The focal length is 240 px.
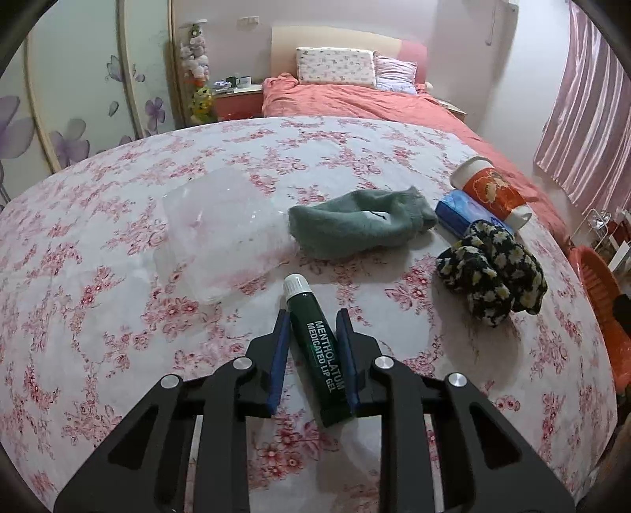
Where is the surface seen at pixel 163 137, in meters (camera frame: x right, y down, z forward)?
(-0.233, -0.184, 0.289)

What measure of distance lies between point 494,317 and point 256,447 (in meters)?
0.145

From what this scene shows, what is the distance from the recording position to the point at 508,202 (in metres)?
0.177

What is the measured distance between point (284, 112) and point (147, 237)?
1.206 meters

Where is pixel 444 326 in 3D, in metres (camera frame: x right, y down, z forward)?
(0.080, 0.043, 0.130)

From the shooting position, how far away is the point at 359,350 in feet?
0.285

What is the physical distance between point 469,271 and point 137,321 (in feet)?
0.653

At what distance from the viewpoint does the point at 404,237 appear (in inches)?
6.02

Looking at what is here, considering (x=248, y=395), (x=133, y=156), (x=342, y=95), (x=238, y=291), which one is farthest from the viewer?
(x=342, y=95)

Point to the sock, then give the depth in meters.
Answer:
[359,223], 0.147 meters

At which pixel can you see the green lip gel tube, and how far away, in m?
(316, 347), 0.106 m

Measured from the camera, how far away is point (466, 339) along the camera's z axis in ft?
0.408

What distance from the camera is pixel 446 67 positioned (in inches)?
67.00

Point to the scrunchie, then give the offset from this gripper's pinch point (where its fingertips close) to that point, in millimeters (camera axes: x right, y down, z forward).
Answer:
[491, 272], offset (97, -26, -23)

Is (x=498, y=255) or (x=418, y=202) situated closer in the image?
(x=498, y=255)

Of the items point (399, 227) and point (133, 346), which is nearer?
point (133, 346)

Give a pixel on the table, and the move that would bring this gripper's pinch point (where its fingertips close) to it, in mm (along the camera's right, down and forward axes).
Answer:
(118,316), offset (-126, 3, -15)

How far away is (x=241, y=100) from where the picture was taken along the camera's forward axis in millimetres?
1558

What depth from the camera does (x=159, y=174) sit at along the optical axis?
21.8 cm

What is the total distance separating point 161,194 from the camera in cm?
19.4

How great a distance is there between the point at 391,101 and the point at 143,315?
188.2 cm
